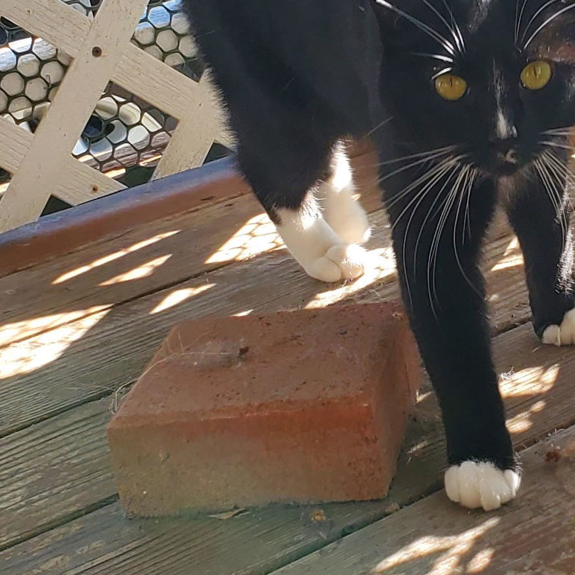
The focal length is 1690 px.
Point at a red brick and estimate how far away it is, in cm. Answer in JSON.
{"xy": [268, 411], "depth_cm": 90.8}
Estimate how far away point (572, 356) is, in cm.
102.2
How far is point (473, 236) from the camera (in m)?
0.959
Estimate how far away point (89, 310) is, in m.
1.189
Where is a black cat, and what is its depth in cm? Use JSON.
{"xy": [357, 62], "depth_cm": 100.1}
